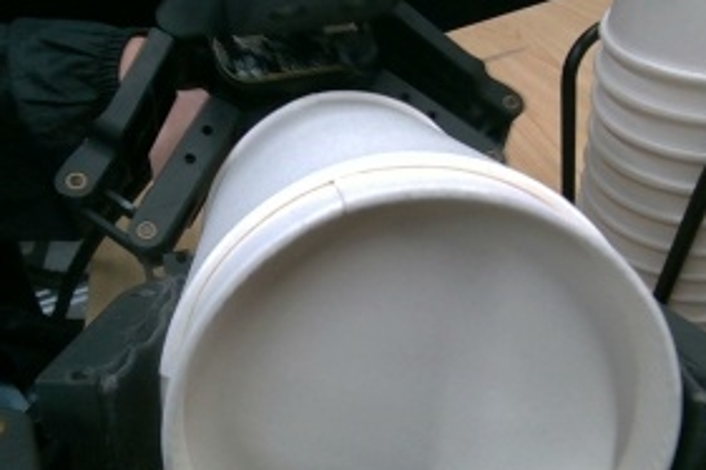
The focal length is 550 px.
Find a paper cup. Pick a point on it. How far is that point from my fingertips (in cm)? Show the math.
Where the fingertips would meet: at (373, 313), depth ≈ 11.2 cm
Paper cup: at (400, 446), depth ≈ 7.3 cm
Forward = object depth - fingertip depth = 7.3 - 11.2 = -3.9 cm
Right of the fingertips ≈ 0.1 cm
Down from the fingertips ≈ 1.6 cm
Total distance = √(forward² + right² + down²) = √((-3.9)² + 0.1² + 1.6²) = 4.2 cm
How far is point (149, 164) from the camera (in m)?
0.173
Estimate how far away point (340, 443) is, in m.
0.073
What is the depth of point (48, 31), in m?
0.258
